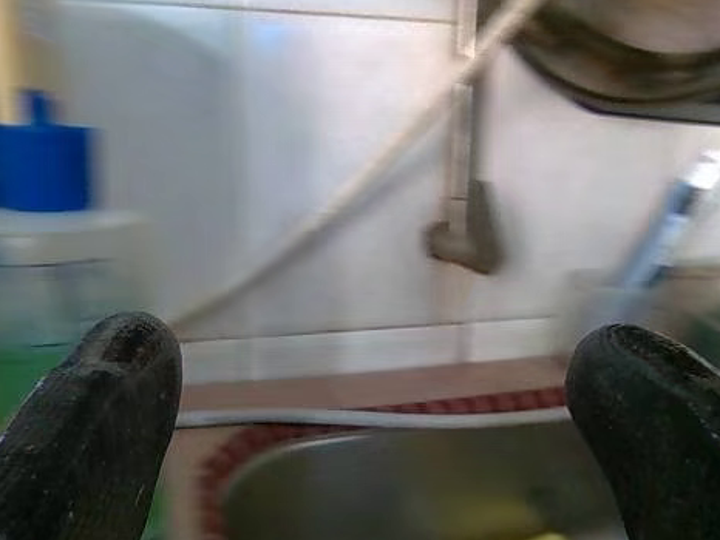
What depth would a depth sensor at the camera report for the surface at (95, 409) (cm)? ~6.8cm
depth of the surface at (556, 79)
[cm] ~48.5cm
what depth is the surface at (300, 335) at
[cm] ~49.0cm
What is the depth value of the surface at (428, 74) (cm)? ~47.4cm
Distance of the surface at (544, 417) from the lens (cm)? ~46.4cm
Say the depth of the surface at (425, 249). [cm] ~50.5cm
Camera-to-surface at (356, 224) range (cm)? ~48.2cm
